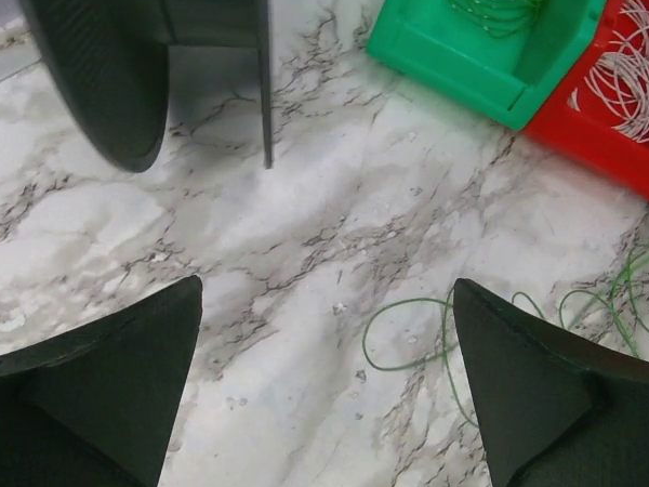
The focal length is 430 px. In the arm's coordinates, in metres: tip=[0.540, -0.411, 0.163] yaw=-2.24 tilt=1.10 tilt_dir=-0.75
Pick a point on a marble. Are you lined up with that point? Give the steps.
Marble: at (397, 194)
Spot straight below the gripper: (303, 307)
Gap right in the picture ≈ 0.065 m
Gap up in the picture ≈ 0.078 m
Picture right, in the arm's axes = (cos(yaw), sin(yaw)) = (cos(-2.24), sin(-2.24)) = (-0.620, -0.784)
Picture up, in the arm's axes = (-sin(yaw), cos(yaw)) = (0.784, -0.620)
Move = gap right × picture right + gap up × picture up = 0.065 × (-0.620, -0.784) + 0.078 × (0.784, -0.620) = (0.021, -0.099) m
New position = tip + move = (0.540, -0.411) + (0.021, -0.099) = (0.561, -0.510) m
Length of the move = √(0.021² + (-0.099)²) = 0.101 m
Lined up (within 0.02 m)? 0.101 ≥ 0.02, so no
